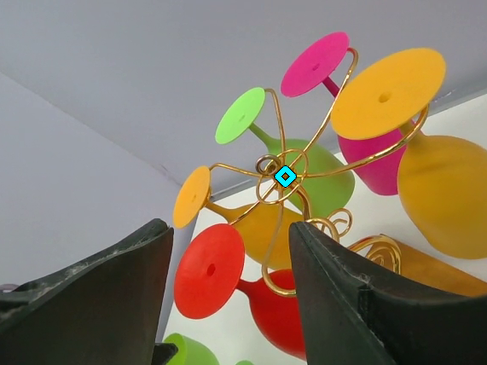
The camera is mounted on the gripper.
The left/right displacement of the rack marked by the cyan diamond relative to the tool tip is 4.5 cm right.
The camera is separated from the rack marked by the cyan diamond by 28.8 cm.
